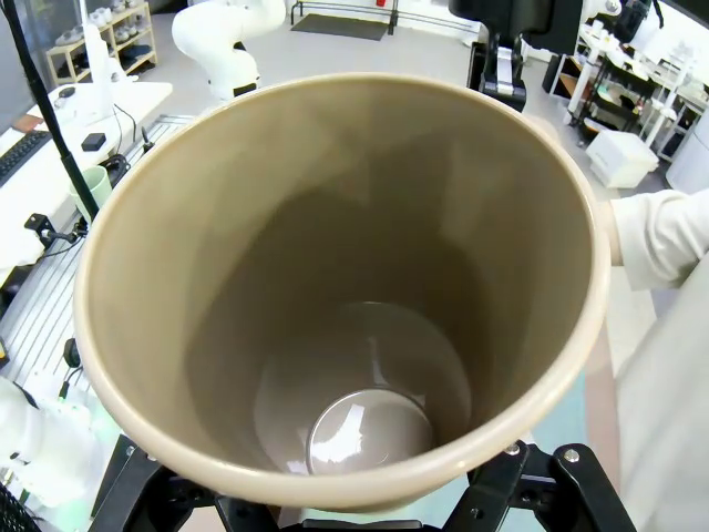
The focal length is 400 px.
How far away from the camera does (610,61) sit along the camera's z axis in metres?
2.070

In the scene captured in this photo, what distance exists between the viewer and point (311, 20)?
11.893 feet

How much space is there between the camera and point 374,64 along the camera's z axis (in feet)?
9.790

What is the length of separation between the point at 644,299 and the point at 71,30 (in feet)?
12.902

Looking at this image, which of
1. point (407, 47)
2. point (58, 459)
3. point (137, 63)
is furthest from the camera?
point (407, 47)

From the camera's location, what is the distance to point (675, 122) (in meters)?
2.321

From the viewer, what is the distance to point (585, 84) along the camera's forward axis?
2.446m

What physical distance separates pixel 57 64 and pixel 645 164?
417.3 cm

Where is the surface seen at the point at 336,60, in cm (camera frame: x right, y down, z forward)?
(-16.1, -178.4, 297.8)

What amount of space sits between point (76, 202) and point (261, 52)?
9.810 feet

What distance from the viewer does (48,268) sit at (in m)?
0.694

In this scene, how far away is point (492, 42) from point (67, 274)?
857 mm

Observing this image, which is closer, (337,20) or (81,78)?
(81,78)

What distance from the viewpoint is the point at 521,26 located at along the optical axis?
0.194 meters

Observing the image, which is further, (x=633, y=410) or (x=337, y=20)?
(x=337, y=20)

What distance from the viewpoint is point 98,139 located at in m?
0.843

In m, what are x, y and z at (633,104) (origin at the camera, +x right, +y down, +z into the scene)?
(2.061, -1.278, 2.276)

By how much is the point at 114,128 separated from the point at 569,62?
3389 millimetres

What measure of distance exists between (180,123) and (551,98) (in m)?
3.204

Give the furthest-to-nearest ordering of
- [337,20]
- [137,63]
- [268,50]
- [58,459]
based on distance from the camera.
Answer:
1. [337,20]
2. [268,50]
3. [137,63]
4. [58,459]

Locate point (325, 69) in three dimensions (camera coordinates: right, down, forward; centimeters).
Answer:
(-24.0, -162.4, 284.9)

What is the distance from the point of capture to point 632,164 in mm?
2098

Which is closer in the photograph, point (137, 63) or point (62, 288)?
point (62, 288)
